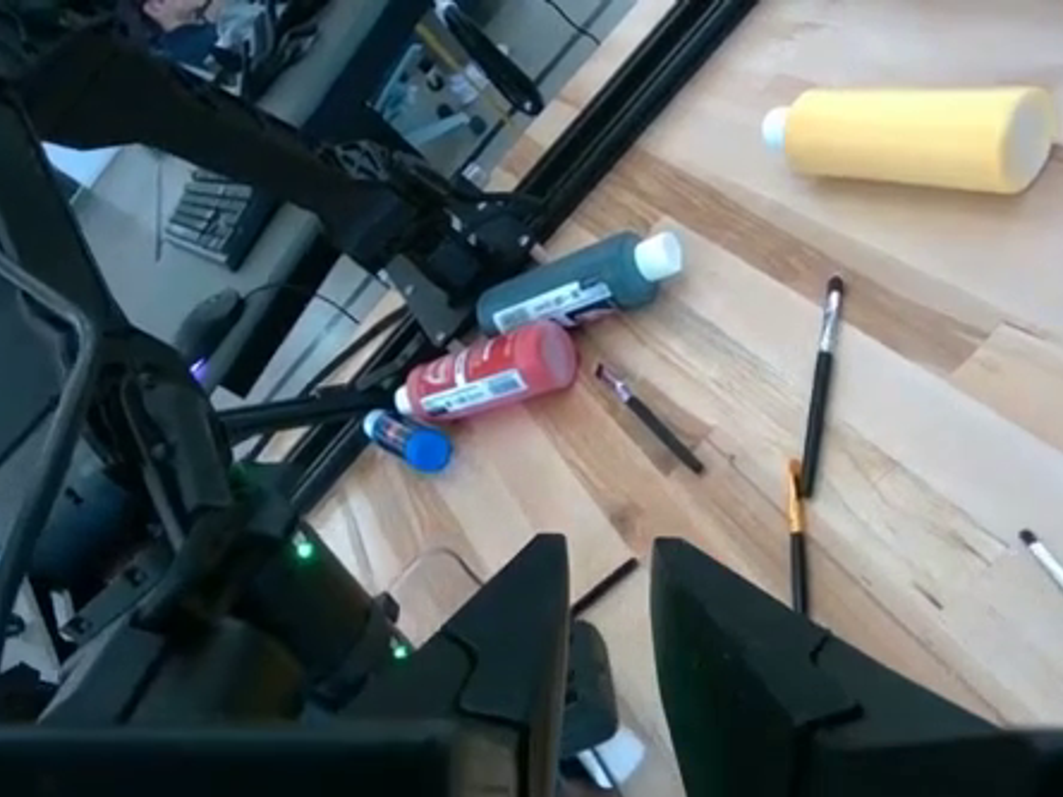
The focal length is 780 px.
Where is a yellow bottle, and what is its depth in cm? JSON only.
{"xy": [949, 140], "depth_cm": 38.8}
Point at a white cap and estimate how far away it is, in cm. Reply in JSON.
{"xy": [657, 254], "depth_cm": 51.3}
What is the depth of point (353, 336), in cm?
83.0
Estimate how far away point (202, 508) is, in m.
0.245
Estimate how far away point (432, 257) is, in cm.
64.7
